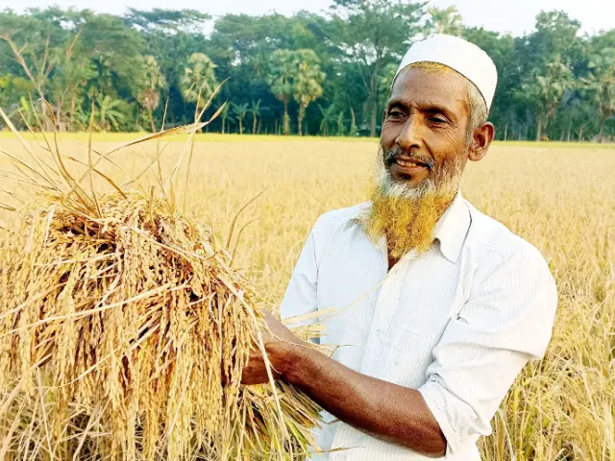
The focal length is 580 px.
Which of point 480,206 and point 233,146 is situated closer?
point 480,206

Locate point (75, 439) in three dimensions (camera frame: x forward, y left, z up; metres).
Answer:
(2.14, 0.88, -0.79)

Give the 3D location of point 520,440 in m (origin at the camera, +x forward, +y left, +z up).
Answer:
(2.30, -0.83, -0.82)

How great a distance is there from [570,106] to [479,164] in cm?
4232

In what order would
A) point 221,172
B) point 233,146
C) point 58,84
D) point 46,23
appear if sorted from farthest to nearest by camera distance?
point 46,23 → point 58,84 → point 233,146 → point 221,172

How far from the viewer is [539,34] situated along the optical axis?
2023 inches

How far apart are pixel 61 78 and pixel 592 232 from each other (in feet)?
135

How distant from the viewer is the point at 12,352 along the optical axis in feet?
3.29

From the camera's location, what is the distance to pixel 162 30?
184 feet

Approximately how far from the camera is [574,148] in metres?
28.1

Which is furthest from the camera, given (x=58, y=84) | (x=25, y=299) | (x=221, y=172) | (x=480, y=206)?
(x=58, y=84)

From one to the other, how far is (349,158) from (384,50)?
1657 inches

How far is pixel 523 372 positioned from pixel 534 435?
0.57 m

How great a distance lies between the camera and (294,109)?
53.3 metres

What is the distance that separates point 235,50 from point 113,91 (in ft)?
60.7

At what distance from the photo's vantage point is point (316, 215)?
5.91 meters

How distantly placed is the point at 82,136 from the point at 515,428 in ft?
98.8

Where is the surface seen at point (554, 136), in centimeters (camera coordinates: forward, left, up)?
(4980, -2084, 791)

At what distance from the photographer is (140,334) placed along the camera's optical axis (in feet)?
3.34

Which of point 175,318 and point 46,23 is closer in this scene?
point 175,318

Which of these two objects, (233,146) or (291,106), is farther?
(291,106)

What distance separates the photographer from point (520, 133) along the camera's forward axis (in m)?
51.9

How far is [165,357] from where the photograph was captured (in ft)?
3.29
